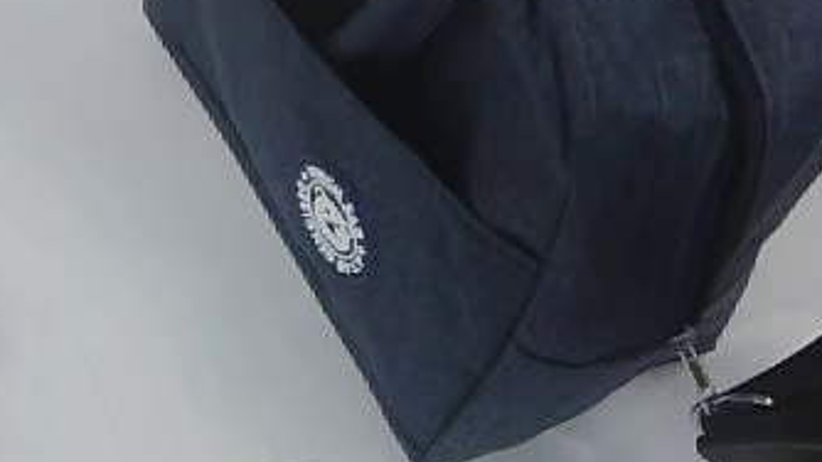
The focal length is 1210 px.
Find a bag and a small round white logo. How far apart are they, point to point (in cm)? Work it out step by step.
Bag: pixel (505, 165), depth ≈ 25.4 cm
Small round white logo: pixel (331, 217), depth ≈ 32.8 cm
Gap across the image ≈ 5.0 cm
Depth gap = 32.8 − 25.4 = 7.4 cm
Straight-line distance = √(gap across the image² + depth gap²) = √(5.0² + 7.4²) = 8.9 cm
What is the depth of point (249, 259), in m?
0.417
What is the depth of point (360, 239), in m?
0.318
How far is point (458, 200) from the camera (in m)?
0.270
